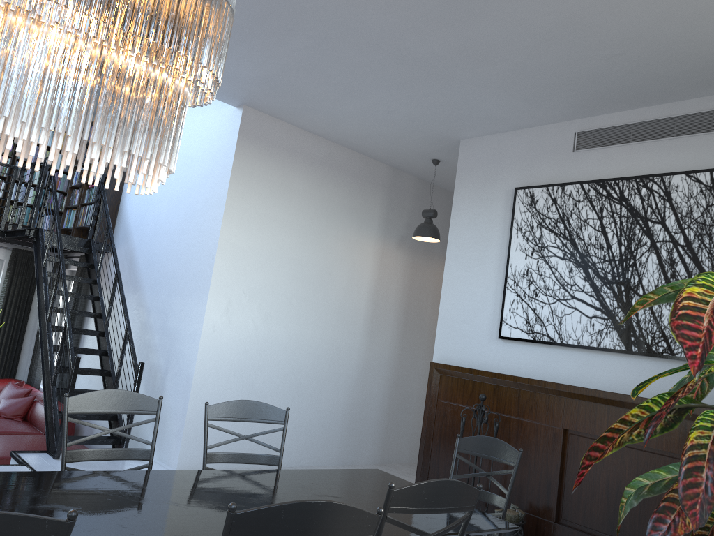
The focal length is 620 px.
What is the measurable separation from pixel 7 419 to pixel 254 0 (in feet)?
18.7

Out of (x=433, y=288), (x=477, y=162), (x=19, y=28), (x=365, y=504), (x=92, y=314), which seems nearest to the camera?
(x=19, y=28)

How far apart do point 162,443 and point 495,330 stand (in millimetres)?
3124

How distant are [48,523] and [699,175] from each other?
4.29m

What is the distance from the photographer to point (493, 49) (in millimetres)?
4065

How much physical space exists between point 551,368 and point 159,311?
376 centimetres

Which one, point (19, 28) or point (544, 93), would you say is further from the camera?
point (544, 93)

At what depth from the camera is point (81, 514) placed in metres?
1.82

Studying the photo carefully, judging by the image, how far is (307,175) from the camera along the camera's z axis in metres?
6.27

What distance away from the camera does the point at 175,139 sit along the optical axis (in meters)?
1.99

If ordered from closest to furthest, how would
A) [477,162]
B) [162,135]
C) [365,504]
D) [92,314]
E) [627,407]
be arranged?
[162,135] < [365,504] < [627,407] < [477,162] < [92,314]

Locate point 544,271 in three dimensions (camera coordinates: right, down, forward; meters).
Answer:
(1.48, 0.22, 4.86)

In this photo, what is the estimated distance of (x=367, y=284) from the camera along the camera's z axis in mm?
6789

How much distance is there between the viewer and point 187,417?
536 cm

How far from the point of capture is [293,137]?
6.16m

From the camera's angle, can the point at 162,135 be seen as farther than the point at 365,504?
No

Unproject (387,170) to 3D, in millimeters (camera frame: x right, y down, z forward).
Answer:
(345, -825, 7029)

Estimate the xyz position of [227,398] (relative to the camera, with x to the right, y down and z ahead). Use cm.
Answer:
(-118, 141, 562)

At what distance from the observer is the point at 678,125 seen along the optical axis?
4.55 metres

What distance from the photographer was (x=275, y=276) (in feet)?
19.6

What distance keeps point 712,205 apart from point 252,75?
3.53 meters

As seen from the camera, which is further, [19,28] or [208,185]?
[208,185]

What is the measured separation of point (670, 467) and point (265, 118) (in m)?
4.45
